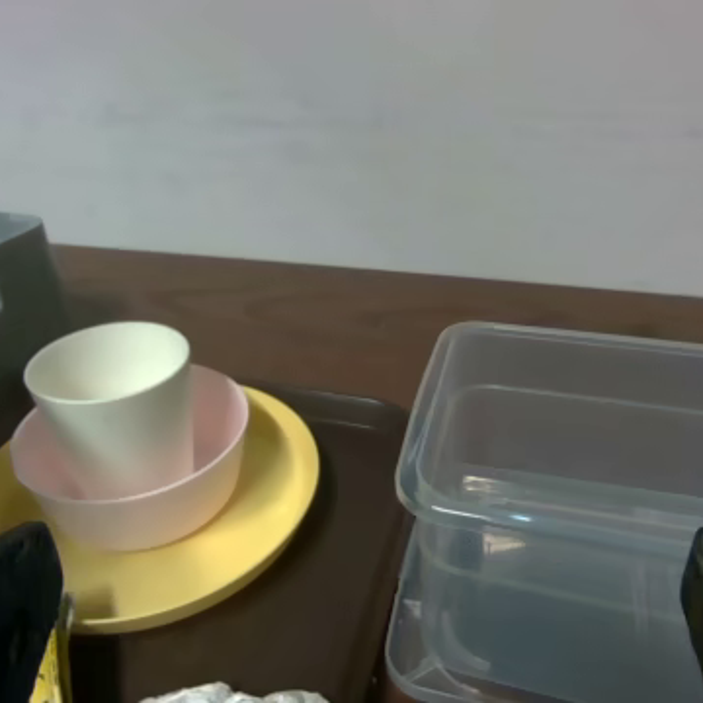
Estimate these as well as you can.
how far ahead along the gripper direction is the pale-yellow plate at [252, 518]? about 19.1 centimeters
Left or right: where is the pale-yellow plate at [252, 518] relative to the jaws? left
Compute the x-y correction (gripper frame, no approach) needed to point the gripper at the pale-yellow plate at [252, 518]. left 5.9 centimeters and down 14.6 centimeters
